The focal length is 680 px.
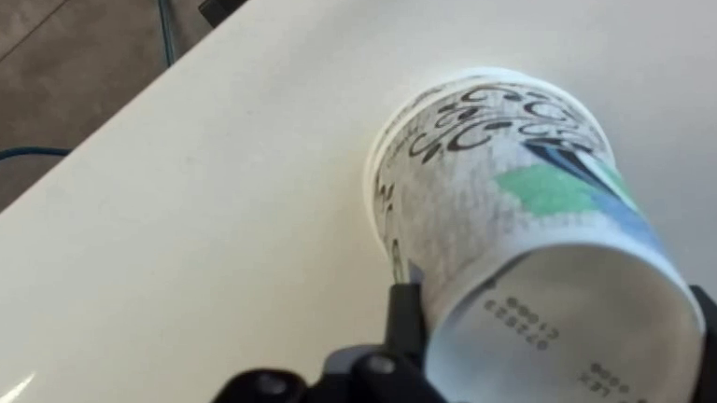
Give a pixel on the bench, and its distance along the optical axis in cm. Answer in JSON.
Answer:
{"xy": [187, 284], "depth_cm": 28.6}

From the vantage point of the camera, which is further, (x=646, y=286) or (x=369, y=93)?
(x=369, y=93)

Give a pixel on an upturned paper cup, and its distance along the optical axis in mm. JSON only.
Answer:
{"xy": [539, 284], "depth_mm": 137}

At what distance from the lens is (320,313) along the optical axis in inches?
11.44

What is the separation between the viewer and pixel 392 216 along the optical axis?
0.20 m

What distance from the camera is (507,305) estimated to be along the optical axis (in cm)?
13.9

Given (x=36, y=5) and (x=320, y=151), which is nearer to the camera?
(x=320, y=151)

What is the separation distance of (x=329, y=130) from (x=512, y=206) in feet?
0.43

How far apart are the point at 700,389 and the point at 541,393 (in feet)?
0.11

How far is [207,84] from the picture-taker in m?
0.26

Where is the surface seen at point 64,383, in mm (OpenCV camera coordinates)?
(-125, 79, 300)

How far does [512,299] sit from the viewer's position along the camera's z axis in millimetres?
138

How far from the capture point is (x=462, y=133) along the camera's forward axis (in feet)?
0.64

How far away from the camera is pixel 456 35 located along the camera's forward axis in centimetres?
25.7

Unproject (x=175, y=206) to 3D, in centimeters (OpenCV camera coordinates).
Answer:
(-7.1, 0.2, 27.6)

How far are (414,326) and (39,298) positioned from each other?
8.14 inches

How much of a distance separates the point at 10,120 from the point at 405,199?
1122 mm

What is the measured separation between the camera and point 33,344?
0.29 m
